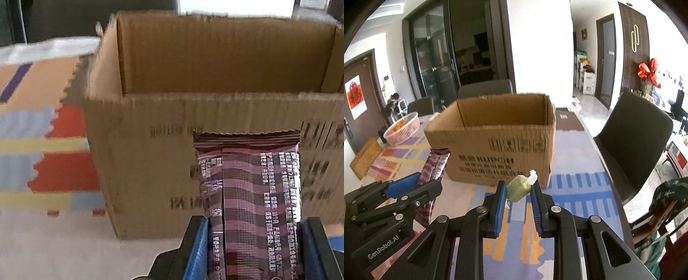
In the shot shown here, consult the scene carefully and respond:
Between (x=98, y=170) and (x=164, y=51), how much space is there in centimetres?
14.7

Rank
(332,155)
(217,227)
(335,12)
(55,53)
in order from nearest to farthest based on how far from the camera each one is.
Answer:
(217,227)
(332,155)
(55,53)
(335,12)

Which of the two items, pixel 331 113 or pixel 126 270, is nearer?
pixel 331 113

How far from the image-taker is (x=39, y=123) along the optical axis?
422 mm

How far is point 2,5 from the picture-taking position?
1413 mm

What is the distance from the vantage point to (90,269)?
0.852 ft

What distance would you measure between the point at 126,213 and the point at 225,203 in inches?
5.80

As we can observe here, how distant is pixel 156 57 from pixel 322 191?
201 millimetres

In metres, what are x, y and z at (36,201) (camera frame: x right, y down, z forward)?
(-0.147, 0.062, 0.319)

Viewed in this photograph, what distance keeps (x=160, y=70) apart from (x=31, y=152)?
191mm

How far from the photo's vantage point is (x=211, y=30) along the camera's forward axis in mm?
298

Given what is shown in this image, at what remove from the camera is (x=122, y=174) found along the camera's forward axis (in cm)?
22.1

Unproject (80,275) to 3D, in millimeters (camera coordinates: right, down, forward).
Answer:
(-84, 113, 256)

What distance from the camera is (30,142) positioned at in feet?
1.282

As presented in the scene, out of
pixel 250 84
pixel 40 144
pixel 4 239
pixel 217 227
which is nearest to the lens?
pixel 217 227

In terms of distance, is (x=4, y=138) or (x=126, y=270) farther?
(x=4, y=138)

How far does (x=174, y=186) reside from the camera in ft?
0.756

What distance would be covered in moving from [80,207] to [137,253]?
0.079m

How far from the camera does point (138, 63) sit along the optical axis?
1.050ft

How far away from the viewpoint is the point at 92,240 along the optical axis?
28.2 centimetres

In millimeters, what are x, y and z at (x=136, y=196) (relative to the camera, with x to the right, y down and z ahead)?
(-27, 42, 238)

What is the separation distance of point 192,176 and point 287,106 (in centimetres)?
8.1
